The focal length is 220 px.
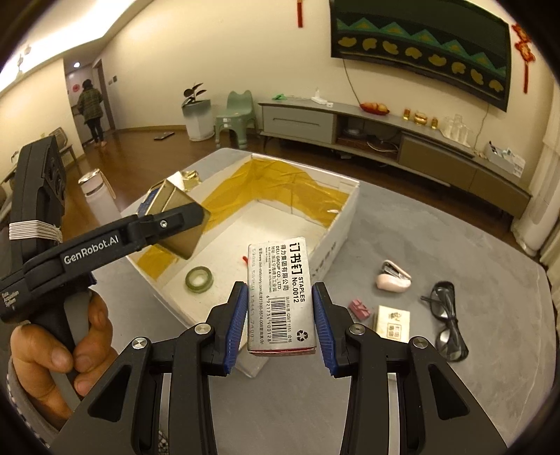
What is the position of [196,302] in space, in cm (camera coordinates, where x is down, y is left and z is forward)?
(11.1, 12.7, 31.2)

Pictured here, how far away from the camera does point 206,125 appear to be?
2093 mm

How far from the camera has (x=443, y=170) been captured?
107.9 centimetres

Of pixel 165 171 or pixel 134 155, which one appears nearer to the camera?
pixel 165 171

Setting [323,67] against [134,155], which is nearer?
[323,67]

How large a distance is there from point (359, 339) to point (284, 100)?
1.846 m

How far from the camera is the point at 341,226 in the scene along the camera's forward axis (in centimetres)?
29.5

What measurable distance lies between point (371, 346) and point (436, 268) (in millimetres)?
387

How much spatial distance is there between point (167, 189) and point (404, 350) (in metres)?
0.173

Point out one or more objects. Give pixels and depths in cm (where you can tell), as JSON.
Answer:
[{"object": "white bottle", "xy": [98, 196], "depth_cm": 36.0}, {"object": "person", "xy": [91, 112]}, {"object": "small tan carton", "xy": [392, 322], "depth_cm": 24.6}, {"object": "box", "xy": [336, 238]}, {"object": "tape roll", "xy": [198, 278], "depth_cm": 34.3}, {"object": "pink stapler", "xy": [392, 278], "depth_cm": 30.0}]

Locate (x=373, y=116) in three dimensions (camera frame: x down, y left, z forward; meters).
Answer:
(-0.791, -0.660, 1.229)

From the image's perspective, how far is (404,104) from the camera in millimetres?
1233

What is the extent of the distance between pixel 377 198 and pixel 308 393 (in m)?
0.456

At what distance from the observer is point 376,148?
1331mm

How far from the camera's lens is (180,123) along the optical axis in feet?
8.376

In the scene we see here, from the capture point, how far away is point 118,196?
1.496 meters

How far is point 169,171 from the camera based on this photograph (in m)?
1.702

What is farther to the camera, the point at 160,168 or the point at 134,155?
the point at 134,155
